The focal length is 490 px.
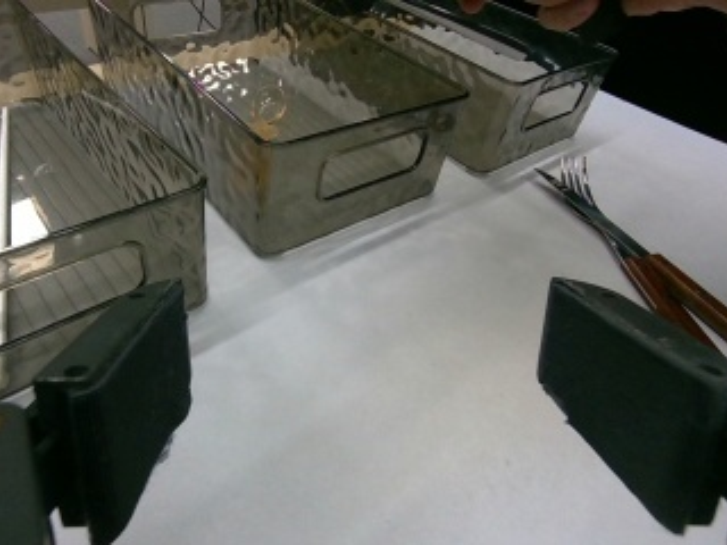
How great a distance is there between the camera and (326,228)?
0.302m

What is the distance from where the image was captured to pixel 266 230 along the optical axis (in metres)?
0.272

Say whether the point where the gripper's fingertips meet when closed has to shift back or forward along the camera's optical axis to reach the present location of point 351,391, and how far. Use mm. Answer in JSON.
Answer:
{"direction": "forward", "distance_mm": 119}

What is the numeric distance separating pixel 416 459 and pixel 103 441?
173mm

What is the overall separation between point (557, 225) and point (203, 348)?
0.261m

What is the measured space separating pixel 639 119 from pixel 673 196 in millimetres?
149

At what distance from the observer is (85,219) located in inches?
11.07

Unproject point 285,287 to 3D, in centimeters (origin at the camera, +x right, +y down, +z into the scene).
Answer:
(-4.4, 0.8, 27.3)

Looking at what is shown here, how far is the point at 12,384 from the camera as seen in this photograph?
19.5cm

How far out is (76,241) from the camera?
0.174 metres

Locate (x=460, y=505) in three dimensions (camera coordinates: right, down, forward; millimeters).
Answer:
(39, 95, 203)

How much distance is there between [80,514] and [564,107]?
1.455ft

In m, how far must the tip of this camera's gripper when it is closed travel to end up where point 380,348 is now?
0.145

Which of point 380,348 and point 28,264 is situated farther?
point 380,348

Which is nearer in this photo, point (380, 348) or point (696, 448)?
point (696, 448)

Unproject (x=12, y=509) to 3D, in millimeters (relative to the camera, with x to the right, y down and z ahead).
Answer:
(-34, 23, 45)

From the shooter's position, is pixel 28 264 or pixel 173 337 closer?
pixel 173 337

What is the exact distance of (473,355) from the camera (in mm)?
262

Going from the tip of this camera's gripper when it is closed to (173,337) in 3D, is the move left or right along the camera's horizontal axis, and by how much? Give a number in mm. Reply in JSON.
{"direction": "left", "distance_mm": 36}

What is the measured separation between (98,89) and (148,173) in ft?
0.192

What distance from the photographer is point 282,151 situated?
238 millimetres

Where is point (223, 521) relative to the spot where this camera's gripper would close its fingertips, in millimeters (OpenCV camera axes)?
(-54, 86, 67)

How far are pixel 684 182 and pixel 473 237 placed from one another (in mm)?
236

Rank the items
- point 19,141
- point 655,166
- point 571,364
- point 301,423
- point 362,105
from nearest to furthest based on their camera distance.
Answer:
point 571,364
point 301,423
point 19,141
point 362,105
point 655,166

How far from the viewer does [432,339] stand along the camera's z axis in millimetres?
265

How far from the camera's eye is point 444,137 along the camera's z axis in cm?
32.5

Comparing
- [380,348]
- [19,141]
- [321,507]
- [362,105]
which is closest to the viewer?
[321,507]
